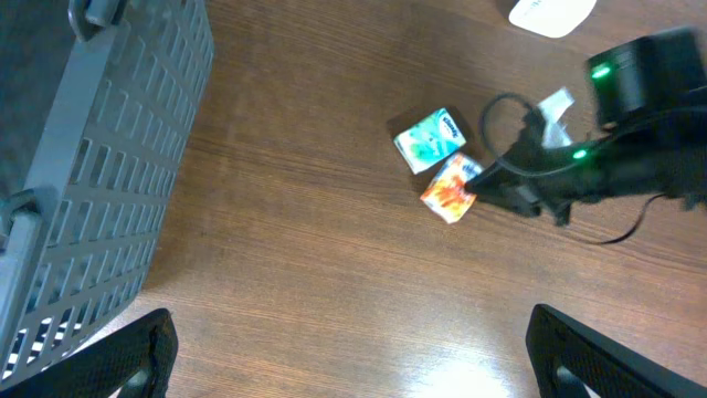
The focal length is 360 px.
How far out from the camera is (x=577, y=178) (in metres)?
0.324

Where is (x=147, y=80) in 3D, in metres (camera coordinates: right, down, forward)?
(-0.154, -0.089, 0.264)

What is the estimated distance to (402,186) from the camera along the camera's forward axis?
1.540 feet

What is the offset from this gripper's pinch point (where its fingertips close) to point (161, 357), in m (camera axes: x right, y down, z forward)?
(-0.047, 0.006, -0.006)

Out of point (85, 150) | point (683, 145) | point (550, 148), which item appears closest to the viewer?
point (85, 150)

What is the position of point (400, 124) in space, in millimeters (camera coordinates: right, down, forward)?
(60, -100, 475)

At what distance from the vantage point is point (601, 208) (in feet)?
1.660

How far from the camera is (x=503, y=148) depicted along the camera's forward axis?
0.492 metres

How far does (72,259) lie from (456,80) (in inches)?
18.16

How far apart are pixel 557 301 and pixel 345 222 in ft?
1.020

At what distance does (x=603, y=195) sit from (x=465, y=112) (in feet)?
0.715

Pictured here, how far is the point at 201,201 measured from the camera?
0.435 metres

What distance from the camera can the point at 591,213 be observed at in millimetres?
503

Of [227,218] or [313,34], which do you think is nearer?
[227,218]

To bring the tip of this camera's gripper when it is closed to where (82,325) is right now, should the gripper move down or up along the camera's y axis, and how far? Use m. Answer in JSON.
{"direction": "down", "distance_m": 0.065}

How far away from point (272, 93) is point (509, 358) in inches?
18.32

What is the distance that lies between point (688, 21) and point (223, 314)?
31.30 inches

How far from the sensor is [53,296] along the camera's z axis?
0.227m

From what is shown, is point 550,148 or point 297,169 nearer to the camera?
point 550,148

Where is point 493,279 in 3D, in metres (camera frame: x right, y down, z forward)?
(0.184, 0.105, 0.477)

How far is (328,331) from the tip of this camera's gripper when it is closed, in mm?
374

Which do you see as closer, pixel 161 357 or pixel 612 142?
pixel 161 357

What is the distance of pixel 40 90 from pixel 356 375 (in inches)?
19.82

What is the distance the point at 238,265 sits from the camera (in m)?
0.436

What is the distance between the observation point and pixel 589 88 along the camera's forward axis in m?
0.517

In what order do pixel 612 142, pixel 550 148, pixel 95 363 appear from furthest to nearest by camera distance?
1. pixel 550 148
2. pixel 612 142
3. pixel 95 363

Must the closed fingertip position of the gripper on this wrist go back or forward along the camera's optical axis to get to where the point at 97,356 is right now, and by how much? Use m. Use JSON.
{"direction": "back", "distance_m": 0.026}
